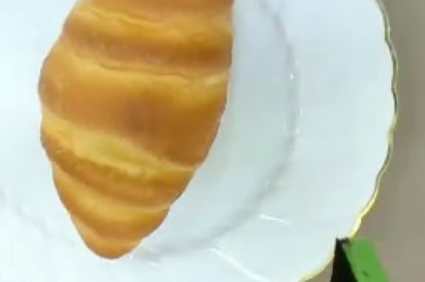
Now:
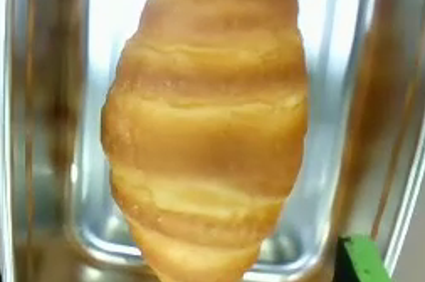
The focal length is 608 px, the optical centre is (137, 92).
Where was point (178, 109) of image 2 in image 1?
moved
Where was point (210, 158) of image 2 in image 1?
moved
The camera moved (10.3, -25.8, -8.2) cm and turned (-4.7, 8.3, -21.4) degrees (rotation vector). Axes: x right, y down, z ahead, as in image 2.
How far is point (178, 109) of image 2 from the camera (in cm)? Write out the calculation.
Match in image 1: it moved, so can't triangulate
Estimated depth ≈ 18.1 cm
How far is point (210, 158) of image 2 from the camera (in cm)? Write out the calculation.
Match in image 1: it moved, so can't triangulate
Estimated depth ≈ 18.1 cm
